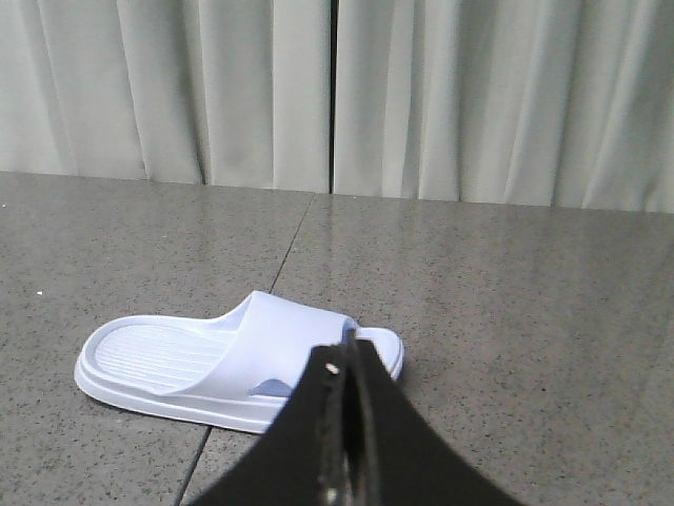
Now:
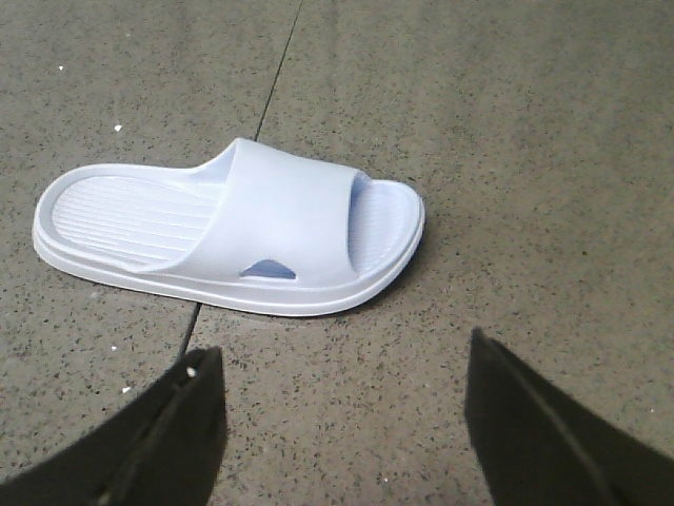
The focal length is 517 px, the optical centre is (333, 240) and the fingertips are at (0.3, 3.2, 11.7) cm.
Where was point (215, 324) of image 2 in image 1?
[223, 443]
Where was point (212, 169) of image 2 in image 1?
[229, 318]
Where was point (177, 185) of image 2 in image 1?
[199, 332]
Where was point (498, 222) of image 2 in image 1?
[469, 366]
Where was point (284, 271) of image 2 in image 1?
[287, 390]
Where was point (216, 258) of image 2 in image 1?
[231, 376]
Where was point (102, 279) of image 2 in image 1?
[129, 405]
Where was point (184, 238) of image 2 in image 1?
[202, 370]
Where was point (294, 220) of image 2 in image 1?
[296, 347]
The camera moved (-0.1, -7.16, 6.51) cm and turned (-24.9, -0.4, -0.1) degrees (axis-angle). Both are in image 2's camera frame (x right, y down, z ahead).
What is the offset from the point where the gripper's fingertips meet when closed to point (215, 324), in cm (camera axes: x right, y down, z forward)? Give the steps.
Same point in image 1: (223, 443)
Lens distortion: small
Corrected for the turn = (223, 443) rotated by (24.9, 0.4, 0.1) degrees = (234, 208)
Shift in y = 208 − 324 = -116 px
Pixels from centre = 208 − 240 = -32 px
Depth = (focal length × move down − pixels from centre × move ahead) / shift = (517 × (-7.16) − (-32) × 6.51) / (-116) = (-3701.72 − (-208.32)) / (-116) = -3493.4 / (-116) = 30.1 cm
Right of the camera = (x − centre x) × depth / focal length = (215 − 333) × 30.1 / 517 = -6.9 cm
Down from the camera = (y − centre y) × depth / focal length = (324 − 240) × 30.1 / 517 = 4.9 cm
Offset = (right, down, depth) − fingertips = (-6.9, 4.9, 30.1) − (0.3, 3.2, 11.7) = (-7.2, 1.7, 18.4) cm
If I closed now, would that point be between the fingertips? no
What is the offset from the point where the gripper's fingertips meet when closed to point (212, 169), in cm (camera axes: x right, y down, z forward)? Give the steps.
Same point in image 1: (229, 318)
Lens distortion: small
Corrected for the turn = (229, 318) rotated by (24.9, 0.4, 0.1) degrees = (230, 88)
Shift in y = 88 − 169 = -81 px
Pixels from centre = 88 − 240 = -152 px
Depth = (focal length × move down − pixels from centre × move ahead) / shift = (517 × (-7.16) − (-152) × 6.51) / (-81) = (-3701.72 − (-989.52)) / (-81) = -2712.2 / (-81) = 33.5 cm
Right of the camera = (x − centre x) × depth / focal length = (212 − 333) × 33.5 / 517 = -7.8 cm
Down from the camera = (y − centre y) × depth / focal length = (169 − 240) × 33.5 / 517 = -4.6 cm
Offset = (right, down, depth) − fingertips = (-7.8, -4.6, 33.5) − (0.3, 3.2, 11.7) = (-8.1, -7.8, 21.8) cm
If I closed now, would that point be between the fingertips? no
